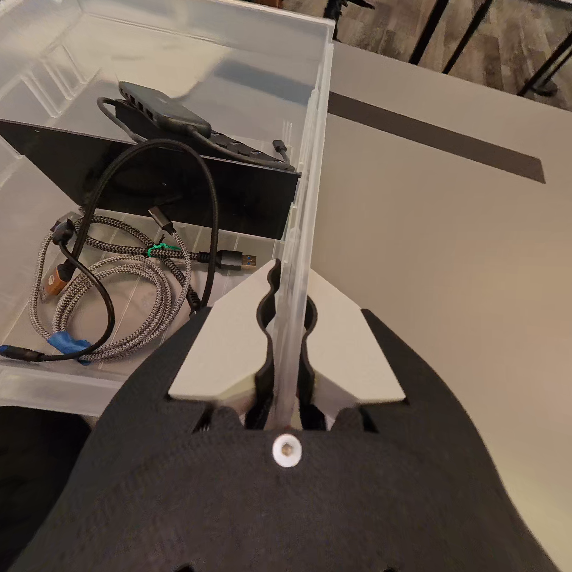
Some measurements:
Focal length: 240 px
1. I'm wondering how far the black divider at column 173, row 185 is from the USB-A plug at column 238, row 260.
[A] 0.039 metres
[B] 0.022 metres
[C] 0.071 metres
[C] 0.071 metres
2. How far are the spot at pixel column 272, row 239 and the dark tape strip at column 433, row 139 from each other?
[A] 0.471 metres
[B] 0.268 metres
[B] 0.268 metres
3. Estimate the distance from the camera to the spot at pixel column 272, row 239.
[A] 0.309 metres
[B] 0.220 metres
[B] 0.220 metres
4. What is the Euclidean distance between the spot at pixel column 382, row 345 and the spot at pixel column 33, row 214?
[A] 0.596 metres
[B] 0.287 metres
[B] 0.287 metres
5. In three-dimensional space, how far apart are the spot at pixel column 230, row 34 and the spot at pixel column 310, row 29?
[A] 0.066 metres
[B] 0.094 metres
[A] 0.066 metres
6. How far from the camera would you say the dark tape strip at column 433, row 139 is?
[A] 0.147 metres
[B] 0.662 metres
[C] 0.069 metres
[D] 0.312 metres
[D] 0.312 metres
7. If I'm looking through this camera, how far away is the spot at pixel column 33, row 214?
[A] 0.204 metres
[B] 0.349 metres
[C] 0.119 metres
[A] 0.204 metres
